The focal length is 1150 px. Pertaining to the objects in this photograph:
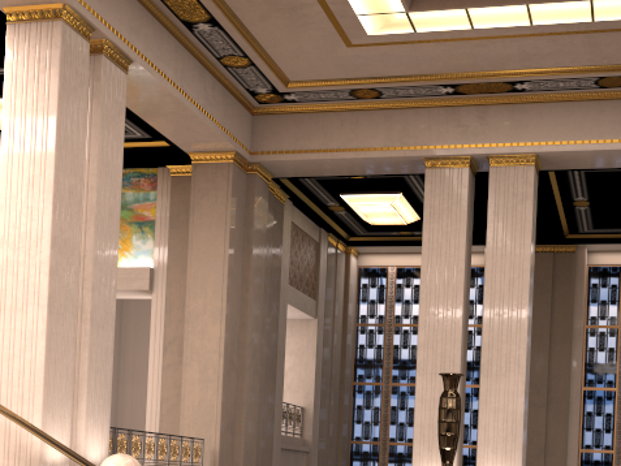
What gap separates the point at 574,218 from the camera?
23.0 m

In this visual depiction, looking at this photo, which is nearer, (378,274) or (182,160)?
(182,160)

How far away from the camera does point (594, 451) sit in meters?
24.2

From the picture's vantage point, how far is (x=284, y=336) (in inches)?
848

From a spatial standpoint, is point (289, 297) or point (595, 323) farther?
point (595, 323)

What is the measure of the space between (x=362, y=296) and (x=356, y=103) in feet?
26.1

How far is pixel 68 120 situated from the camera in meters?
13.7

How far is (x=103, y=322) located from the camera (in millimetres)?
14277

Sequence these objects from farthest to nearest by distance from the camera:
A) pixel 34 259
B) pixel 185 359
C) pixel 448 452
pixel 185 359 → pixel 448 452 → pixel 34 259

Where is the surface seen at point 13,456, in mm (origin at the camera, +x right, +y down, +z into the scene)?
(-3342, 2474, 12680)

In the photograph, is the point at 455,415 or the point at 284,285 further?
the point at 284,285

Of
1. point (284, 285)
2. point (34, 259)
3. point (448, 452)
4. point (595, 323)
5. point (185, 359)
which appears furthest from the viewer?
point (595, 323)

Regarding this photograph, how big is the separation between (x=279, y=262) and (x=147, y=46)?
21.4 feet

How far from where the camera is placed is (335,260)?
82.6 feet

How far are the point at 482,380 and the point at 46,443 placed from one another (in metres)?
7.64

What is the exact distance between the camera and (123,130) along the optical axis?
15067 mm

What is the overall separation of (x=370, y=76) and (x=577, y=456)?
10.0 m

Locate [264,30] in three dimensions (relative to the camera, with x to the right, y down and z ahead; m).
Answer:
(-0.63, -2.73, 16.69)

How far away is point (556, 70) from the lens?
691 inches

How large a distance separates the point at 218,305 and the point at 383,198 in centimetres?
461

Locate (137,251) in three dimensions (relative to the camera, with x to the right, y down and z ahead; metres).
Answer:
(-2.97, 0.33, 20.00)

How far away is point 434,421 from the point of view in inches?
706

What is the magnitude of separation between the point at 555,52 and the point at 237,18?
4.49 m
